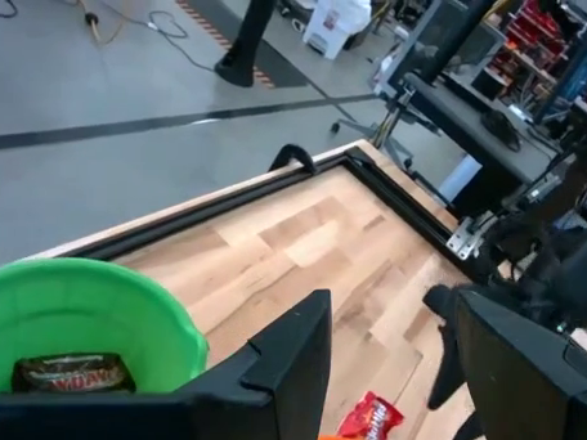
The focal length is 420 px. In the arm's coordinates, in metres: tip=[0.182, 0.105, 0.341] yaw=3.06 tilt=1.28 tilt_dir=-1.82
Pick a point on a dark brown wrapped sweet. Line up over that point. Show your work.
Dark brown wrapped sweet: at (67, 375)
Going straight down, the gripper lands: below the picture
Error right in the picture: about -0.113 m
Error up in the picture: about 0.116 m
Picture right, in the arm's axes = (cos(yaw), sin(yaw)) = (cos(3.06), sin(3.06)) = (-0.997, 0.082)
Picture up, in the arm's axes = (-sin(yaw), cos(yaw)) = (-0.082, -0.997)
Move = error right * picture right + error up * picture up = -0.113 * (-0.997, 0.082) + 0.116 * (-0.082, -0.997) = (0.103, -0.125) m
Target = tip + move = (0.182, 0.105) + (0.103, -0.125) = (0.285, -0.020) m
Length of the move = sqrt(0.103^2 + (-0.125)^2) = 0.162 m
Lined up before moving (within 0.02 m)? 0.162 >= 0.02, so no
